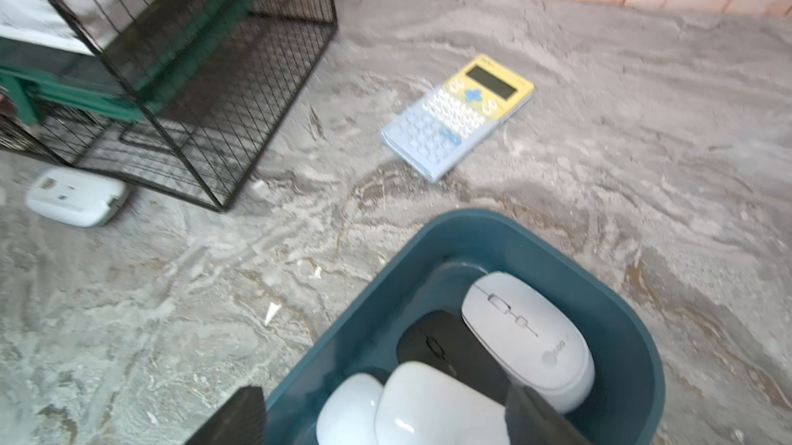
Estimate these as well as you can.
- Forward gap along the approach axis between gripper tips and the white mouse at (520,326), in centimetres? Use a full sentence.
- Along the tool axis, the white mouse at (520,326) sits beyond the tool tip by 11.8 cm.
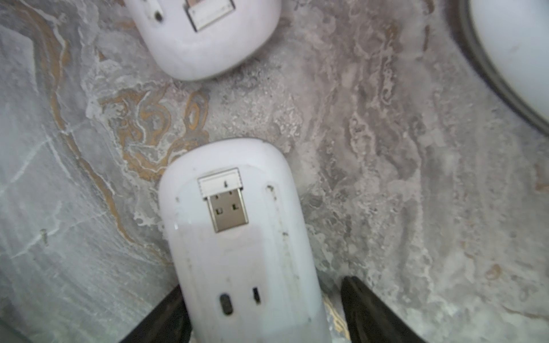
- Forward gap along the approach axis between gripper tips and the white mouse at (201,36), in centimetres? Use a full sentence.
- Along the tool axis, the white mouse at (201,36) sits beyond the tool tip by 1.4 cm.
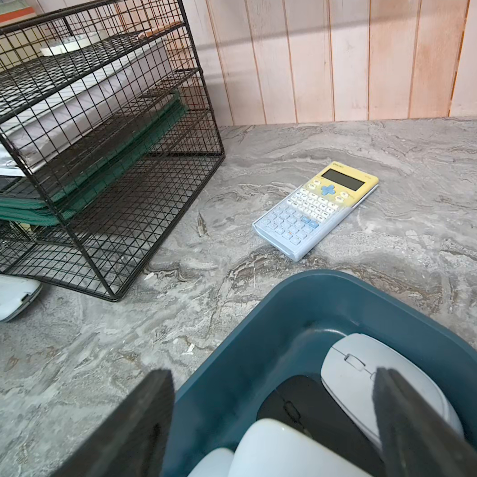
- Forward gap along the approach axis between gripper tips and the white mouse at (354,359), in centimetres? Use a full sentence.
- Along the tool axis, the white mouse at (354,359) sits beyond the tool tip by 10.1 cm.
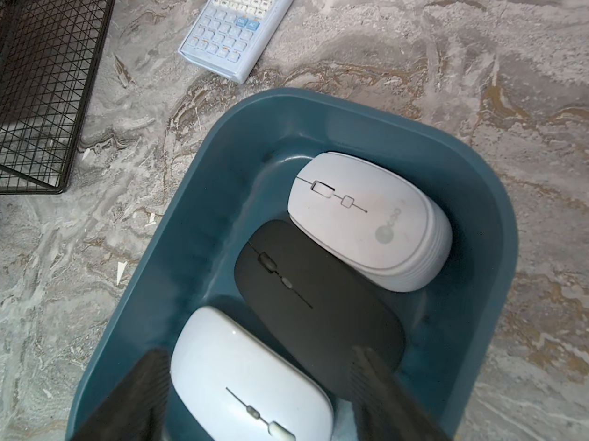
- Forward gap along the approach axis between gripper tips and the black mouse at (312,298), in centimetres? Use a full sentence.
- Along the tool axis, the black mouse at (312,298) sits beyond the tool tip by 7.8 cm.
